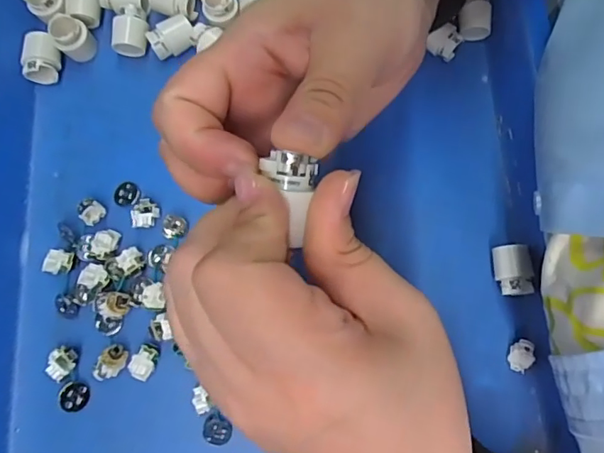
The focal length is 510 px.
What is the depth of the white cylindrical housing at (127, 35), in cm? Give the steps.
Opposite edges: (130, 5), (130, 58)
True size ≈ 3.3 cm
Apparent size = 58 - 5 = 53 px
Distance = focal length · true size / apparent size = 510 · 3.3 / 53 = 31.8 cm
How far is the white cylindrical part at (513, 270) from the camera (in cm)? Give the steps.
Opposite edges: (513, 244), (513, 297)
True size ≈ 3.0 cm
Apparent size = 297 - 244 = 53 px
Distance = focal length · true size / apparent size = 510 · 3.0 / 53 = 28.9 cm
